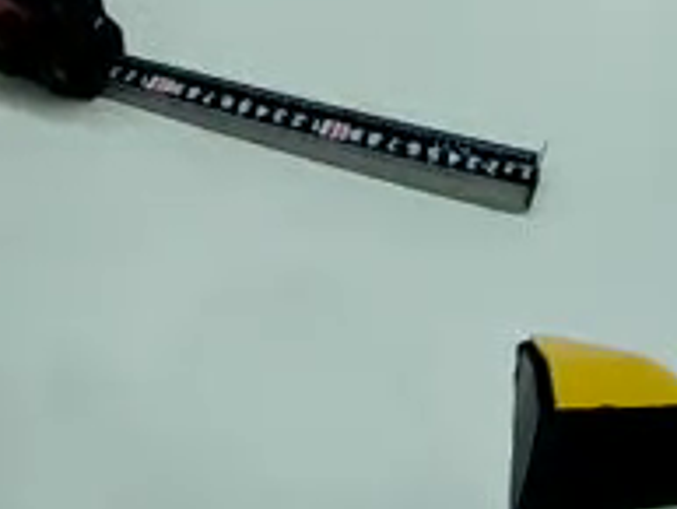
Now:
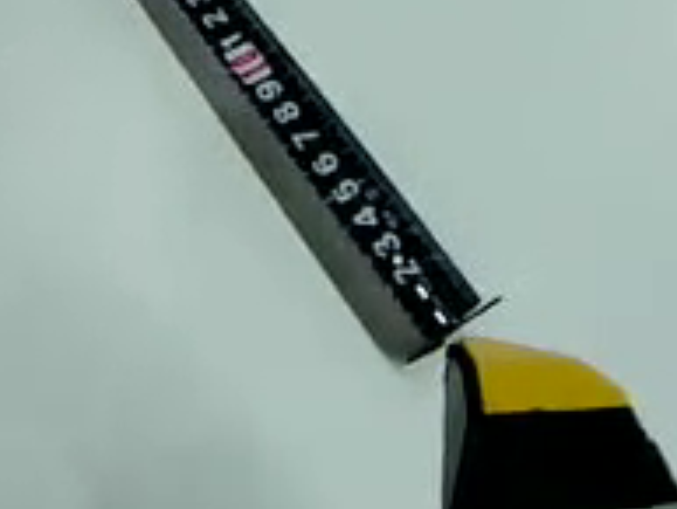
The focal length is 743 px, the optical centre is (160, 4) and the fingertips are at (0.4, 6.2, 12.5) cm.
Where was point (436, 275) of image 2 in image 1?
[509, 157]
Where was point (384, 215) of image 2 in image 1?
[460, 151]
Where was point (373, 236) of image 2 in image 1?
[464, 163]
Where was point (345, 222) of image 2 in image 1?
[446, 167]
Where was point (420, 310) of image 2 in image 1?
[514, 177]
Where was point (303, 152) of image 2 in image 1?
[399, 151]
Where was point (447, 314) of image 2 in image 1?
[528, 169]
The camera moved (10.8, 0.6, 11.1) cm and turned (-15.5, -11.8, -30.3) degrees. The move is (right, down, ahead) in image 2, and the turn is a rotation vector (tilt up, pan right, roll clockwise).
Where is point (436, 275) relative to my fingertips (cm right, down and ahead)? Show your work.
Match in image 1: (509, 157)
Lens distortion: noticeable, but triangulation still works here
With the camera's turn undone = (509, 157) rotated by (15.5, 11.8, 30.3) degrees = (600, 173)
Shift in x = 600 - 436 = 164 px
Pixels from centre = 600 - 160 = 440 px
Depth = (focal length * move right - pixels from centre * move ahead) / shift = (743 * 10.8 - 440 * 11.1) / 164 = (8024.4 - 4884) / 164 = 3140.4 / 164 = 19.1 cm
Right of the camera: about 7.9 cm
Down from the camera: about 7.7 cm
From the fingertips = (right, down, depth) - fingertips = (7.9, 7.7, 19.1) - (0.4, 6.2, 12.5) = (7.5, 1.5, 6.6) cm
Is that point where the fingertips would close? no
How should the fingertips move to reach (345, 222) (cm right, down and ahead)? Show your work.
Match in image 1: (446, 167)
Lens distortion: noticeable, but triangulation still works here
With the camera's turn undone = (446, 167) rotated by (15.5, 11.8, 30.3) degrees = (533, 145)
Shift in x = 533 - 345 = 188 px
Pixels from centre = 533 - 160 = 373 px
Depth = (focal length * move right - pixels from centre * move ahead) / shift = (743 * 10.8 - 373 * 11.1) / 188 = (8024.4 - 4140.3) / 188 = 3884.1 / 188 = 20.7 cm
Right of the camera: about 5.4 cm
Down from the camera: about 6.4 cm
From the fingertips = (right, down, depth) - fingertips = (5.4, 6.4, 20.7) - (0.4, 6.2, 12.5) = (5.0, 0.2, 8.2) cm
Is that point where the fingertips would close? no
